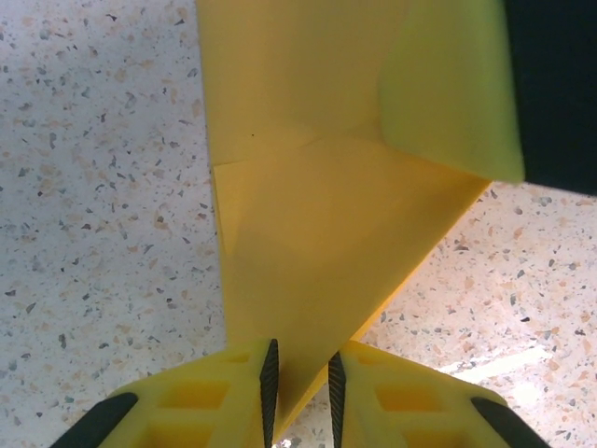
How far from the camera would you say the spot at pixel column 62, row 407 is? It's roughly 11.0 cm from the lens.
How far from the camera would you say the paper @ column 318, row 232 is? It's roughly 11.1 cm from the lens.
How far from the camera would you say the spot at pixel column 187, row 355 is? It's roughly 11.0 cm from the lens.
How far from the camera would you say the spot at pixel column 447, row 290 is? It's roughly 11.0 cm from the lens.
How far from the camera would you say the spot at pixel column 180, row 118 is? It's roughly 11.2 cm from the lens.
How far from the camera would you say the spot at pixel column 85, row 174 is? It's roughly 11.2 cm from the lens.
